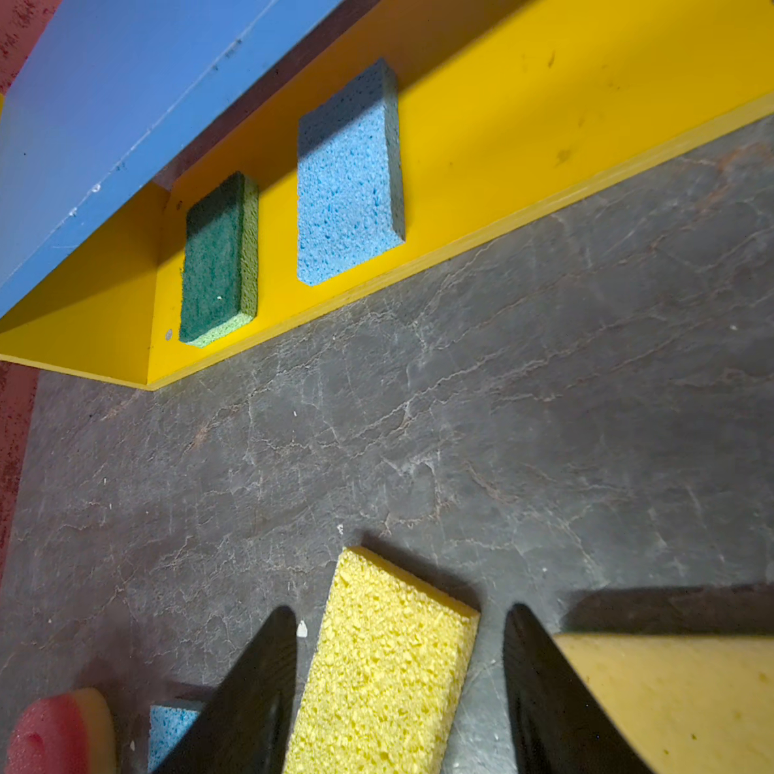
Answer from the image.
1. Locate the green sponge at (x=219, y=268) first; is the yellow sponge at (x=398, y=632) on its left or right side in the image?
right
2. Gripper needs to line up with the smooth pale yellow foam block at (x=729, y=709). Right or left?
right
3. Imagine the robot picked up the smooth pale yellow foam block at (x=729, y=709) and placed it at the green sponge at (x=219, y=268). Would it have moved the object closer to the camera or farther from the camera?
farther
